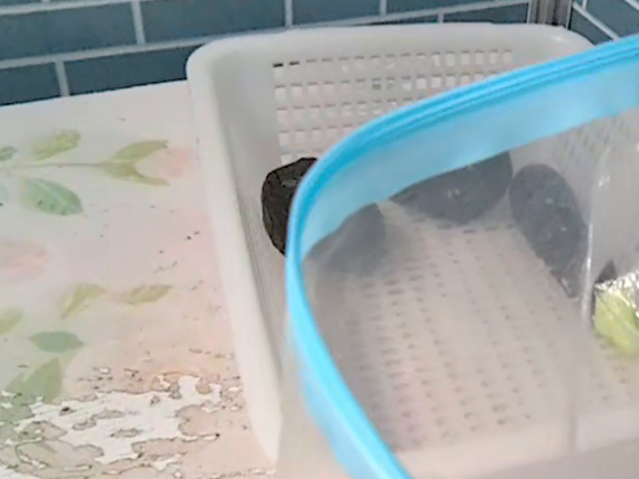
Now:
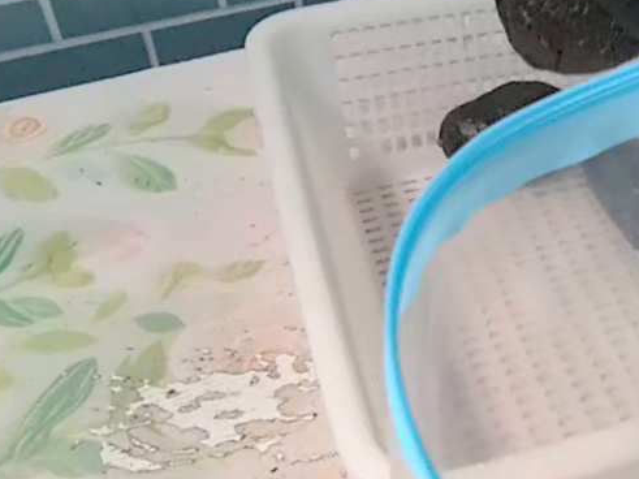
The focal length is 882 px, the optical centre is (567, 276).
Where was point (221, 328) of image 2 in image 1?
[122, 349]
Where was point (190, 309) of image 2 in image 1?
[90, 329]
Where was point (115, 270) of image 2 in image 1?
[11, 288]
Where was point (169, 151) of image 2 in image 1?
[77, 177]
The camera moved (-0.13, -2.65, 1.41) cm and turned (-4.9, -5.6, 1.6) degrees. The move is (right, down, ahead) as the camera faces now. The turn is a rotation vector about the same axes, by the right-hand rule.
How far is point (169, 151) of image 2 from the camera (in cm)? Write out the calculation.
In image 1: (77, 177)
Lens distortion: small, but non-square pixels can throw off triangulation
Depth by eye ≈ 60.0 cm
